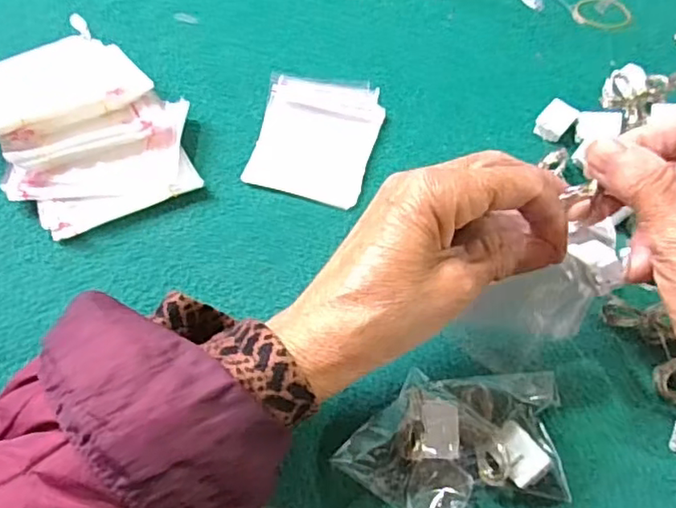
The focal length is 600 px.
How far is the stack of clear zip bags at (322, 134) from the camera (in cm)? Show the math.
Edge pixels: (334, 83), (296, 197)
Physical size: about 8.1 cm
Size in the image = sqrt((334 - 296)^2 + (197 - 83)^2) = 120 px
Distance = focal length * physical size / size in the image = 600 * 8.1 / 120 = 40.5 cm
